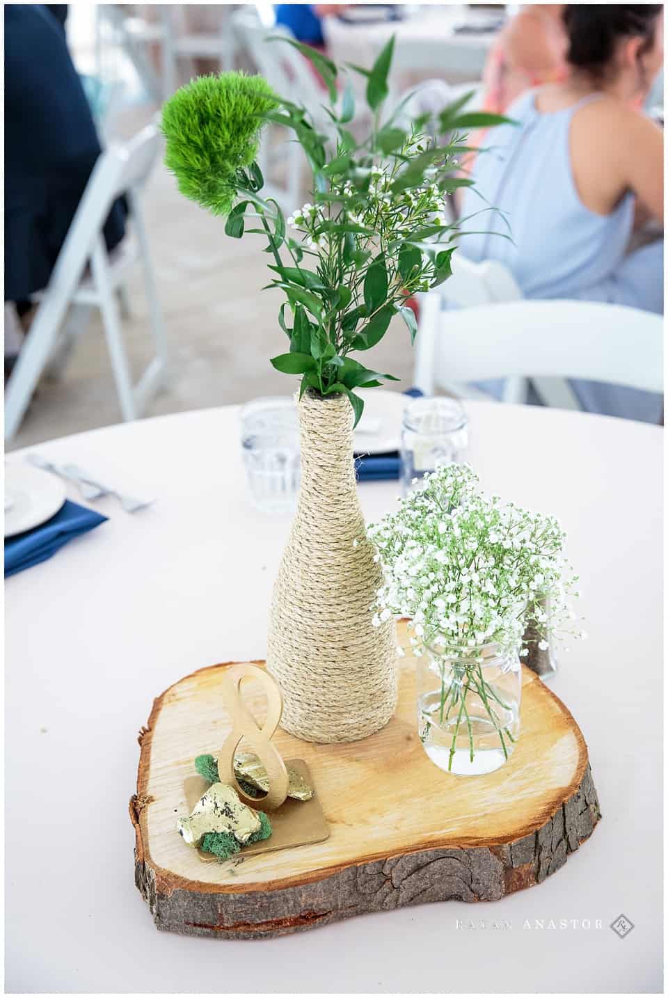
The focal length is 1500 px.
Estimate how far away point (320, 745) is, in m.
1.202
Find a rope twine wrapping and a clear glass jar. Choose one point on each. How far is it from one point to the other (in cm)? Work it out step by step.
Rope twine wrapping: at (330, 596), depth ~ 113.5 cm
Clear glass jar: at (468, 706), depth ~ 117.6 cm
Offset across the image ~ 14.1 cm
Depth offset = 117.6 - 113.5 = 4.1 cm
Total distance = sqrt(offset across the image**2 + depth offset**2) = sqrt(14.1**2 + 4.1**2) = 14.7 cm
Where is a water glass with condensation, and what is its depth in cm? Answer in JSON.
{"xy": [272, 453], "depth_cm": 157.0}
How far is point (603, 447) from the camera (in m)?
1.689
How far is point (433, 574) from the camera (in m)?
1.061
